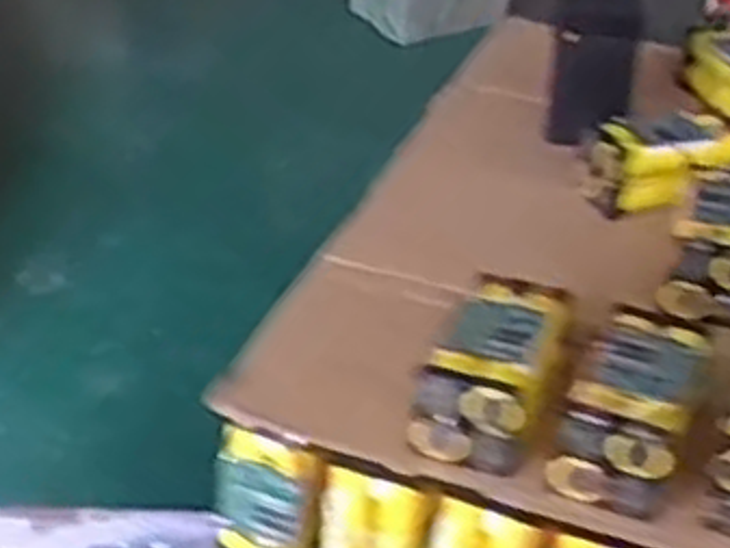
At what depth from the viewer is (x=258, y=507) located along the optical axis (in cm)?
98.0

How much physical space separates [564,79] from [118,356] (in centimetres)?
148.9

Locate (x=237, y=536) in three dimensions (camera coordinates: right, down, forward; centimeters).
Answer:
(-9.7, 19.9, 100.5)

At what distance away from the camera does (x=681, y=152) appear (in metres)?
1.193

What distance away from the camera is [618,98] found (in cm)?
125.6

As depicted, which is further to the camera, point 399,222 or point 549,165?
point 549,165

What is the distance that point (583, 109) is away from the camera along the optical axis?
1284 millimetres

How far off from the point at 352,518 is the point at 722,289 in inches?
14.07

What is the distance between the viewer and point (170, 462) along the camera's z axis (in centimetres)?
234.1

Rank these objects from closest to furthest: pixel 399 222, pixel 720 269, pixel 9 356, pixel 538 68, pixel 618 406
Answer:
pixel 618 406 → pixel 720 269 → pixel 399 222 → pixel 538 68 → pixel 9 356

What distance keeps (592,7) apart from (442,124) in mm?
236

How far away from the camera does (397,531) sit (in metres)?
0.943

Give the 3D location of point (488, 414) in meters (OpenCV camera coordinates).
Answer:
(0.082, 0.093, 0.877)

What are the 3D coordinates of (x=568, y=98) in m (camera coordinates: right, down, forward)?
(0.199, -0.172, 1.291)

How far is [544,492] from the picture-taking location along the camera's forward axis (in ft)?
2.900

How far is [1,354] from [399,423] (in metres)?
1.796

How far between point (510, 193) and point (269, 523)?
1.424 feet

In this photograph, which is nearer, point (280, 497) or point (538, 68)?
point (280, 497)

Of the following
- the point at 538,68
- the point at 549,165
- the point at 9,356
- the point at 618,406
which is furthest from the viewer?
the point at 9,356

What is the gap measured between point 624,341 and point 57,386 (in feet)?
5.745

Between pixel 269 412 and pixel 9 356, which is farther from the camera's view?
pixel 9 356

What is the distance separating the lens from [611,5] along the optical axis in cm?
139.5

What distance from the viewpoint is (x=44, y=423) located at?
2.390 m
